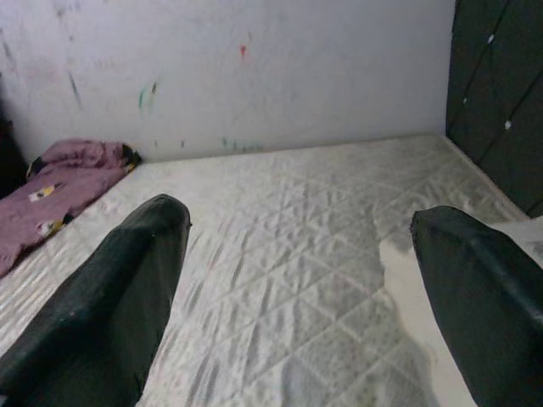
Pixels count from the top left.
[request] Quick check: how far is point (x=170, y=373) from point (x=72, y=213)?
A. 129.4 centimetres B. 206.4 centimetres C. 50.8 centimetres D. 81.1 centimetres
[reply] D
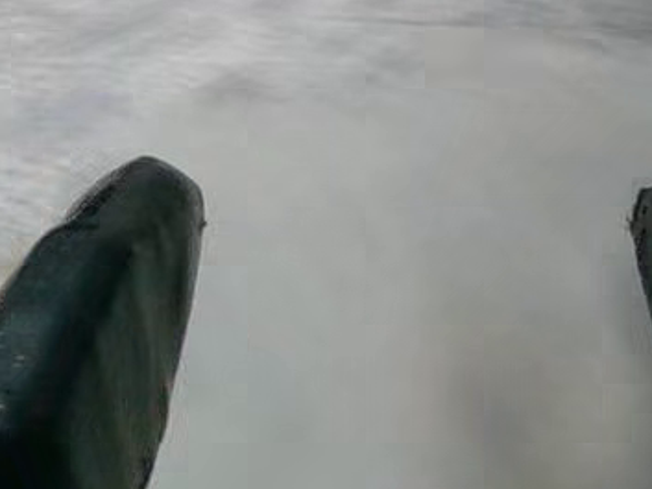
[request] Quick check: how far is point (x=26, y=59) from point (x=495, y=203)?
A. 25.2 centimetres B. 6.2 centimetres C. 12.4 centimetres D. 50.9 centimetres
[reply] D
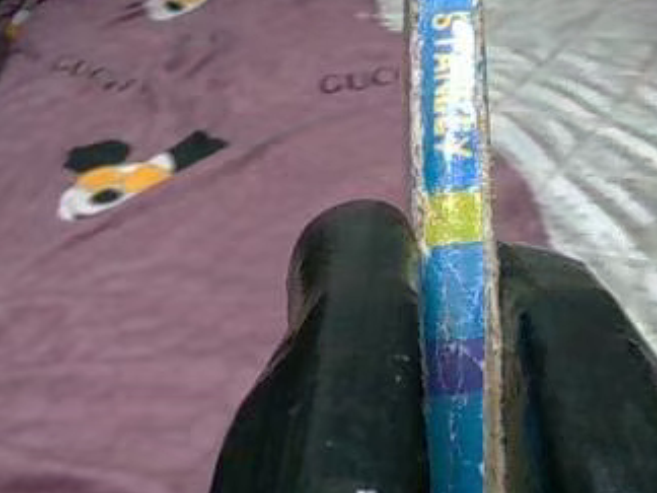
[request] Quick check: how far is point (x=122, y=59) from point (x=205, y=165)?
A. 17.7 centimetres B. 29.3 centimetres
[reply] B
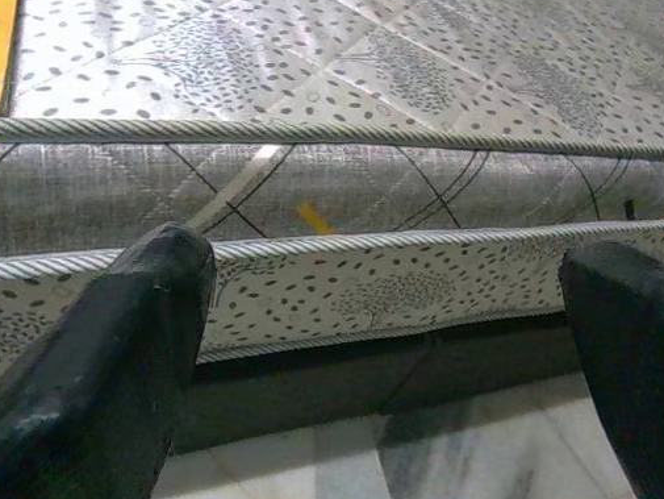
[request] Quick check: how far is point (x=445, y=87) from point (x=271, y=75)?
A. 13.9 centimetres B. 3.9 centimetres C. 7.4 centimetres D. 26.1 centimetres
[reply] A
